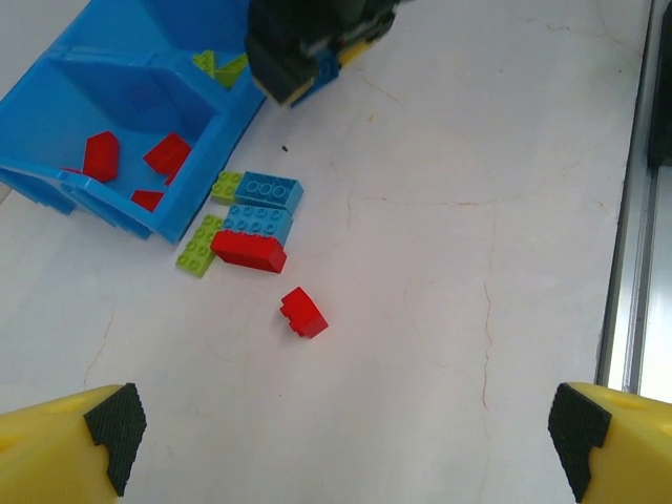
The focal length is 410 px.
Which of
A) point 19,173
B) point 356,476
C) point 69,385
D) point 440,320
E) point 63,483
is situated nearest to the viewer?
point 63,483

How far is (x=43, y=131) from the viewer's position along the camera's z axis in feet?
1.55

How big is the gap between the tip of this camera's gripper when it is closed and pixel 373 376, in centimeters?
23.8

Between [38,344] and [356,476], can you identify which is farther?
[38,344]

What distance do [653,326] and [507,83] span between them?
0.27m

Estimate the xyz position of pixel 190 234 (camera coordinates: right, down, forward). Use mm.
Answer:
(-153, -18, 432)

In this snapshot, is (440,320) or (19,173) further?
(19,173)

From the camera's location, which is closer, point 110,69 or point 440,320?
point 440,320

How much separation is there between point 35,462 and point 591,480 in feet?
0.32

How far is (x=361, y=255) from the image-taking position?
37.3 centimetres

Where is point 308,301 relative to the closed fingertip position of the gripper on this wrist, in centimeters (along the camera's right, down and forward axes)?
(-2.4, 0.5, 23.8)

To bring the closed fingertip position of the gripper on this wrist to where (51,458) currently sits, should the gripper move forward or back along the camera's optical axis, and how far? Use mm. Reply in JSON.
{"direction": "back", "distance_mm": 26}

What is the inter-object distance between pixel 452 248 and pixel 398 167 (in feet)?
0.34

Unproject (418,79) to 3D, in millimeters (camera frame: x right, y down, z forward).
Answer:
(91, -191, 456)

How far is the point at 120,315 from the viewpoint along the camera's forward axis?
1.350 feet

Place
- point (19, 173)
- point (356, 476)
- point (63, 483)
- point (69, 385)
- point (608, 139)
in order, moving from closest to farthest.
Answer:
point (63, 483) → point (356, 476) → point (608, 139) → point (69, 385) → point (19, 173)

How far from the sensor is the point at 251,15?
29.9 centimetres

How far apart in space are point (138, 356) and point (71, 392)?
2.85 inches

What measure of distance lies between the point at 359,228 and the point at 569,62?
274 millimetres

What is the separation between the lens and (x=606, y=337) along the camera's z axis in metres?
0.29

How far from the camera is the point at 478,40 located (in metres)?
0.46

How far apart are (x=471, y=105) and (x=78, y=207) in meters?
0.47

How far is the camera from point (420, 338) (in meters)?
0.33

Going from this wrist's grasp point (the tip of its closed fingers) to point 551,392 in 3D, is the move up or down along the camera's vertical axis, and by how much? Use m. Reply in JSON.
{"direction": "down", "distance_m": 0.064}

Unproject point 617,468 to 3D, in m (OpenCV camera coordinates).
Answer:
(0.050, 0.038, 0.072)

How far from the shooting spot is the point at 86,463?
0.08 metres

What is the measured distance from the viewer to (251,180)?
431mm
